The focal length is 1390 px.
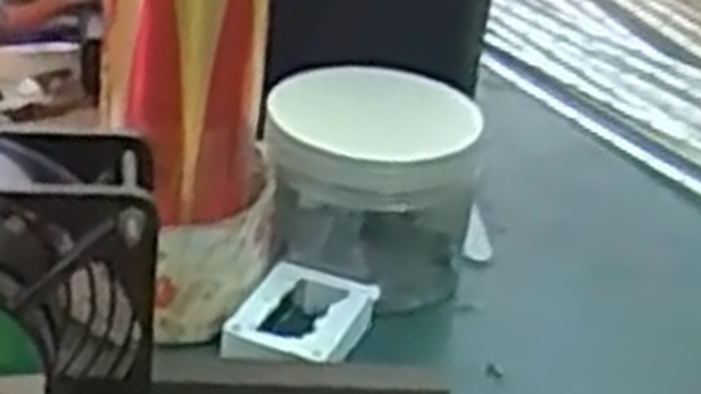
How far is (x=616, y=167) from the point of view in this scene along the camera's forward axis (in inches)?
25.37

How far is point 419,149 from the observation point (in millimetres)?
512

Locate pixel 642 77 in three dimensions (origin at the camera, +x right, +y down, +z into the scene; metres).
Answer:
(0.152, -0.062, 0.753)

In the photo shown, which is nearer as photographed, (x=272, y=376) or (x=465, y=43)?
(x=272, y=376)

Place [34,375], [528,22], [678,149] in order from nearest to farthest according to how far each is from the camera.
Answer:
[34,375] → [678,149] → [528,22]

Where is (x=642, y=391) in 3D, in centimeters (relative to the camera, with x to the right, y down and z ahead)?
(10.5, 7.0, 51.1)

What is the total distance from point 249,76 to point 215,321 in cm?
8.9

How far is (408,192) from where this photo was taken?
51.5 centimetres

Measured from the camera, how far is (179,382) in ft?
1.49

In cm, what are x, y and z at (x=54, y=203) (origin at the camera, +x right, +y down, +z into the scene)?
(-7.7, 0.1, 35.7)

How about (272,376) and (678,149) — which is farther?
(678,149)

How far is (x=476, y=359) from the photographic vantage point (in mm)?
515

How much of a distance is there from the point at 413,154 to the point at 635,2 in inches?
15.57

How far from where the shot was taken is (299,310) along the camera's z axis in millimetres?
517

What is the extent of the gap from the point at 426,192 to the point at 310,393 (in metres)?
0.09

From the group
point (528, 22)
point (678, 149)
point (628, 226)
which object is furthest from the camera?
point (528, 22)

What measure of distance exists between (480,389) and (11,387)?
0.19 meters

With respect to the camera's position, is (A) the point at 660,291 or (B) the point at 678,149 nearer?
(A) the point at 660,291

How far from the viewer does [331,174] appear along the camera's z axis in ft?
1.69

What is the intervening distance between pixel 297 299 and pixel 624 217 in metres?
0.17

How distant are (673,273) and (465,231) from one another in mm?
85

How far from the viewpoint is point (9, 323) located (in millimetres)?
367

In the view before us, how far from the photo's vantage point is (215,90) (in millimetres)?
508
